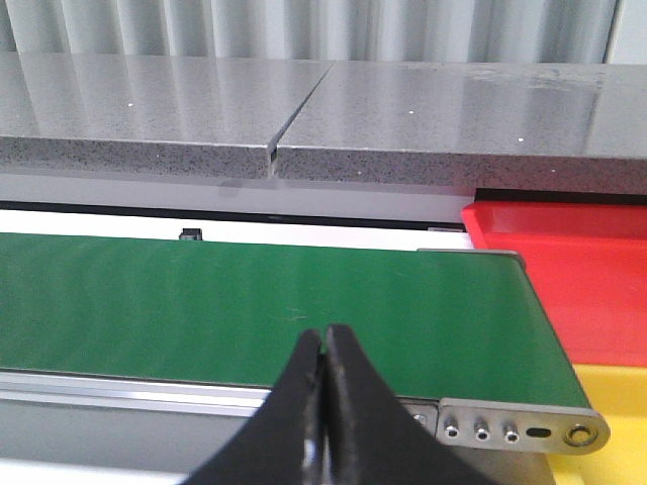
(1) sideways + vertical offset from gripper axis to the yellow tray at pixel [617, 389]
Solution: right by 19 centimeters, then down by 14 centimeters
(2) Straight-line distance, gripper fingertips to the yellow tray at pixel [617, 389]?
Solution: roughly 29 centimeters
